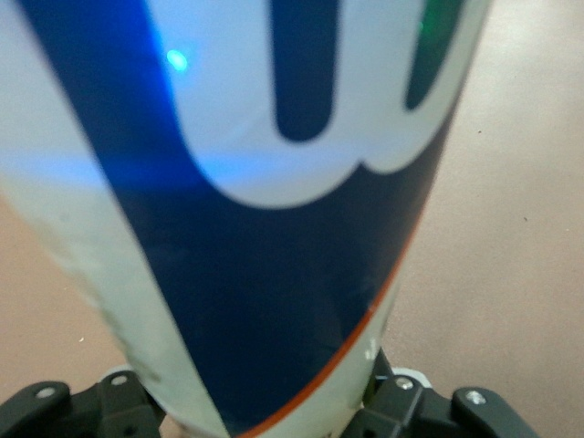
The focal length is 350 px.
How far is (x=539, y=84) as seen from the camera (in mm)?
427

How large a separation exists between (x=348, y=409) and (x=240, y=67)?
112mm

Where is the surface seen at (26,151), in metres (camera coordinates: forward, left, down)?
(0.070, 0.054, -0.014)

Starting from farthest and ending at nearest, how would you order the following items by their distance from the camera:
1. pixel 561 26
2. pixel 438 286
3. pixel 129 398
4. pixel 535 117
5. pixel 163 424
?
pixel 561 26
pixel 535 117
pixel 438 286
pixel 163 424
pixel 129 398

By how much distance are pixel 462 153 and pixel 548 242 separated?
0.373 feet

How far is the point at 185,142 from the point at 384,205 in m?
0.052

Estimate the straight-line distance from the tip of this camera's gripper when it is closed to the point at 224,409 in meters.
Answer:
0.065

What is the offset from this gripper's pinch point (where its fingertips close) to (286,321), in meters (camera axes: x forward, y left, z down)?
(-0.074, -0.008, -0.037)

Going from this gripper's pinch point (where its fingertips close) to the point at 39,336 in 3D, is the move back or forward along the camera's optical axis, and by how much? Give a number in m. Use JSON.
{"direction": "forward", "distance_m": 0.037}

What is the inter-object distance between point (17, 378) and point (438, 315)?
9.10 inches

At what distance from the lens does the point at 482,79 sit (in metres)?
0.441

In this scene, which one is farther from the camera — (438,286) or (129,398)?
(438,286)

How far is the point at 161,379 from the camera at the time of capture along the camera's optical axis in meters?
0.102

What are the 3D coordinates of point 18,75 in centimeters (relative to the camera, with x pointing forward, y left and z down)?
(6.5, 5.1, -2.7)

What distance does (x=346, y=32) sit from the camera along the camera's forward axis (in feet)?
0.235

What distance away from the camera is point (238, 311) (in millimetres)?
86

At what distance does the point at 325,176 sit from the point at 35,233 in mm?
268

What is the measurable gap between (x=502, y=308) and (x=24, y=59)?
238 millimetres

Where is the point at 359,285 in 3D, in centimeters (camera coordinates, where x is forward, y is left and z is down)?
(9.6, -1.8, 1.7)

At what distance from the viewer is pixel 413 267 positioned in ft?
0.757

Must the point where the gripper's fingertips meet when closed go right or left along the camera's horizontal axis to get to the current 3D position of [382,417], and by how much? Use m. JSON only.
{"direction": "right", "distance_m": 0.032}

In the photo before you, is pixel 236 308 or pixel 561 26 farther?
pixel 561 26

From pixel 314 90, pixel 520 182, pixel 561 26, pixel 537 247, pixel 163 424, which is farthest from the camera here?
pixel 561 26

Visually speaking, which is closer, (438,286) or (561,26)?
(438,286)

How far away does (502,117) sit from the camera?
0.371m

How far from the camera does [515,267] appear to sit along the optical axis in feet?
0.750

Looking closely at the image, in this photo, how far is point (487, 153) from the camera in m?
0.323
